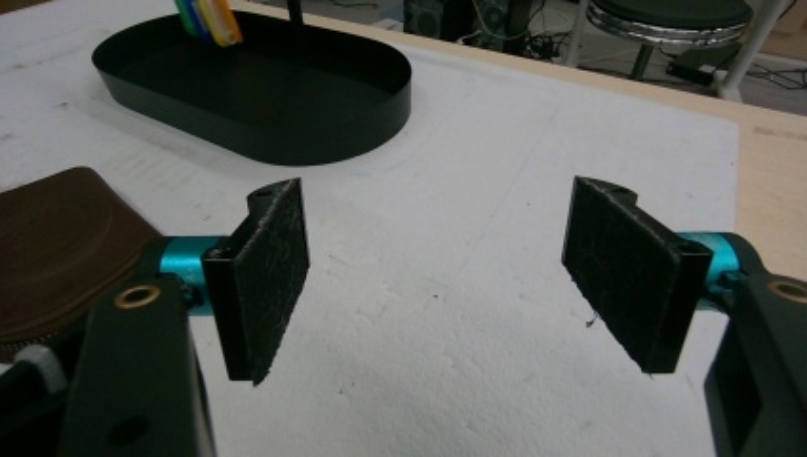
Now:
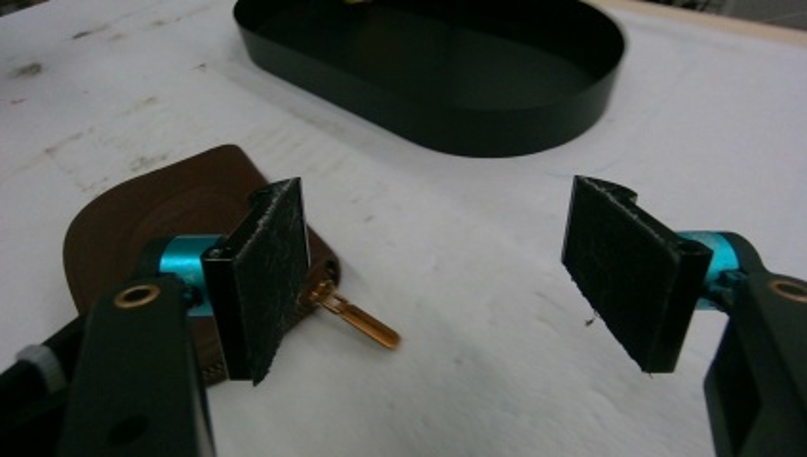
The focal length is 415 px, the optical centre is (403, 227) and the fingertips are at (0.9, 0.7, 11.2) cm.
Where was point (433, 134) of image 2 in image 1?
[266, 150]
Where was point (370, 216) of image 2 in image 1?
[208, 215]
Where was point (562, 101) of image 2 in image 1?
[365, 117]
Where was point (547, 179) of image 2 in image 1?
[352, 179]
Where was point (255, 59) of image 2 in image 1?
[117, 98]
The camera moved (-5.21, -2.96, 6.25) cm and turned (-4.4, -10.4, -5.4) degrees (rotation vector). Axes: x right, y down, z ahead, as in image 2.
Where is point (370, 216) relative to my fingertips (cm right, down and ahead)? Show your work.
Match in image 1: (208, 215)
Lens distortion: small
Without the rotation = (208, 215) rotated by (4.4, 10.4, 5.4) degrees = (296, 171)
Shift in x = 296 − 370 = -74 px
Pixels from centre = 296 − 403 = -107 px
Depth = (focal length × move right − pixels from centre × move ahead) / shift = (415 × (-5.21) − (-107) × 6.25) / (-74) = (-2162.15 − (-668.75)) / (-74) = -1493.4 / (-74) = 20.2 cm
Right of the camera = (x − centre x) × depth / focal length = (370 − 403) × 20.2 / 415 = -1.6 cm
Down from the camera = (y − centre y) × depth / focal length = (216 − 227) × 20.2 / 415 = -0.5 cm
Offset = (right, down, depth) − fingertips = (-1.6, -0.5, 20.2) − (0.9, 0.7, 11.2) = (-2.5, -1.2, 9.0) cm
Would closing now pinch that exact spot? no
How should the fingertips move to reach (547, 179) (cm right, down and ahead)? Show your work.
Match in image 1: (352, 179)
Lens distortion: small
Without the rotation = (352, 179) rotated by (4.4, 10.4, 5.4) degrees = (434, 146)
Shift in x = 434 − 547 = -113 px
Pixels from centre = 434 − 403 = 31 px
Depth = (focal length × move right − pixels from centre × move ahead) / shift = (415 × (-5.21) − 31 × 6.25) / (-113) = (-2162.15 − 193.75) / (-113) = -2355.9 / (-113) = 20.8 cm
Right of the camera = (x − centre x) × depth / focal length = (547 − 403) × 20.8 / 415 = 7.2 cm
Down from the camera = (y − centre y) × depth / focal length = (179 − 227) × 20.8 / 415 = -2.4 cm
Offset = (right, down, depth) − fingertips = (7.2, -2.4, 20.8) − (0.9, 0.7, 11.2) = (6.3, -3.1, 9.6) cm
Would closing now pinch that exact spot? no
